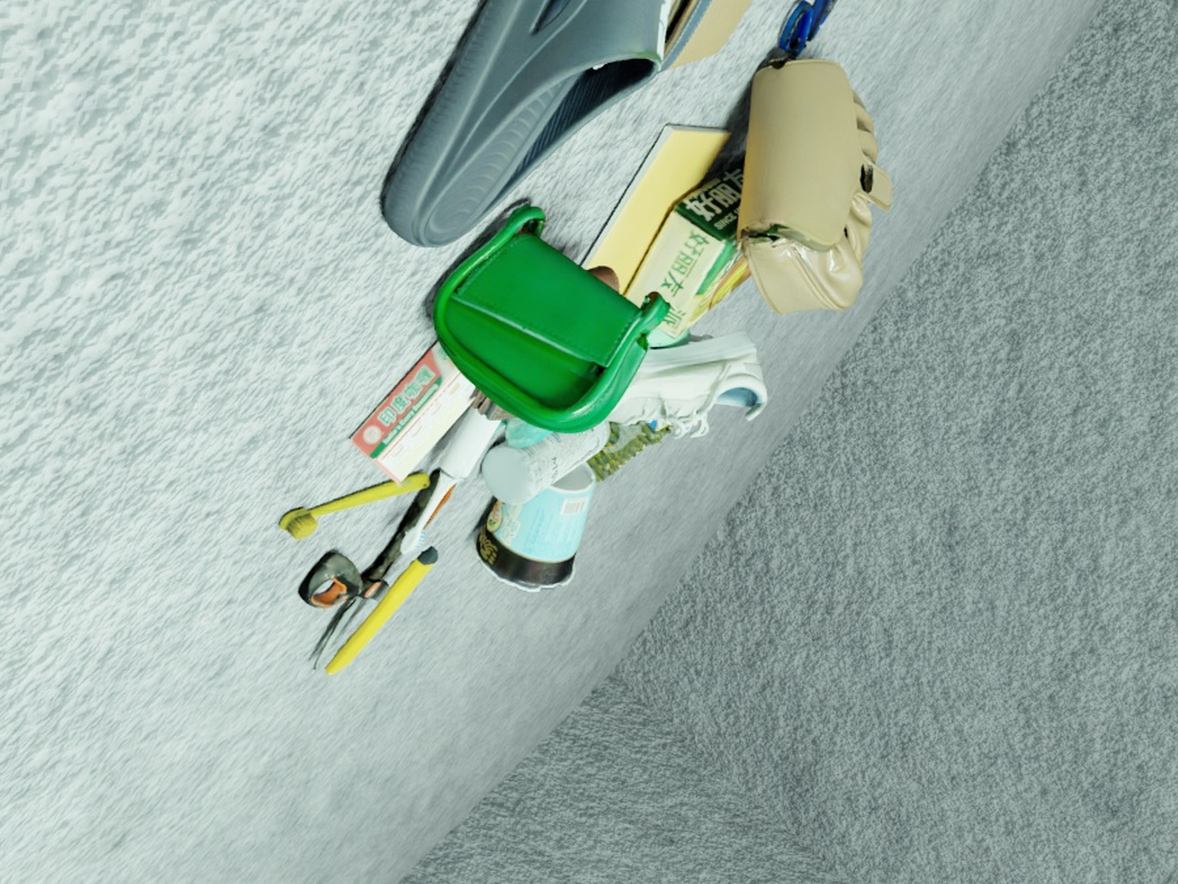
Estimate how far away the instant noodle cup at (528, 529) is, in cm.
121.1
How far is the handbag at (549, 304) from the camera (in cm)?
77.7
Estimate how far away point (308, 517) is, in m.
0.888
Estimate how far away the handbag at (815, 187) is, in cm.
99.9
